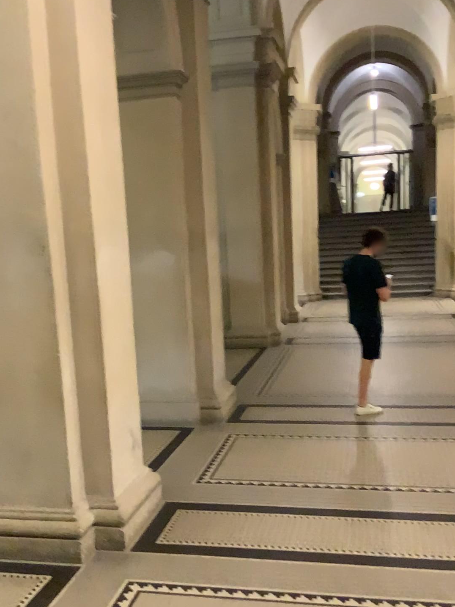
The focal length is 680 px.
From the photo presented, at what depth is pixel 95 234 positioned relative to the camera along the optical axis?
3.79 meters

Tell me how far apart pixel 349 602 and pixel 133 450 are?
1.65 meters

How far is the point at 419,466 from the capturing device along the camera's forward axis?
488cm

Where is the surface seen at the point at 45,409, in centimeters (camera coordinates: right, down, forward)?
(-103, 60, 378)

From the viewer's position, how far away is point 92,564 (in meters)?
3.71

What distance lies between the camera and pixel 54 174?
12.1 ft

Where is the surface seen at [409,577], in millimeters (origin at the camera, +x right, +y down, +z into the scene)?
(934, 1404, 3412)

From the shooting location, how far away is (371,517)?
412 centimetres

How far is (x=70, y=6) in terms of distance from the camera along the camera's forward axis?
371 cm

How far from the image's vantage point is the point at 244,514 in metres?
4.30

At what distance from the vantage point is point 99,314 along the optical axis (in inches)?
151

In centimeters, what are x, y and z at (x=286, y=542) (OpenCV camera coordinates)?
(34, 139, 388)

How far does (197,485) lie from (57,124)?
262 centimetres

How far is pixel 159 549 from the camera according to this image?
3.87 metres
